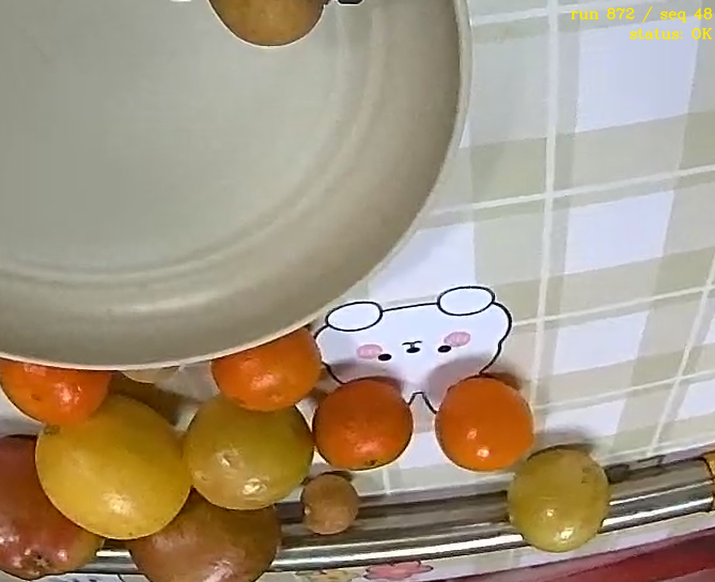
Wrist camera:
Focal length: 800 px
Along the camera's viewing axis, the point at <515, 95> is 8 in out.
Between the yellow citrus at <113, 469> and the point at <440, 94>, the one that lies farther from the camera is the yellow citrus at <113, 469>.
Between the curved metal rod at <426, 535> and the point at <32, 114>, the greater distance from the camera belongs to the curved metal rod at <426, 535>.
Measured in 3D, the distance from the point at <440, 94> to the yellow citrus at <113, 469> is 7 in.
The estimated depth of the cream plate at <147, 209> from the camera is 8 in.
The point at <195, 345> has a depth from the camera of 9 in.
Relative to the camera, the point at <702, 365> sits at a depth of 12 in.
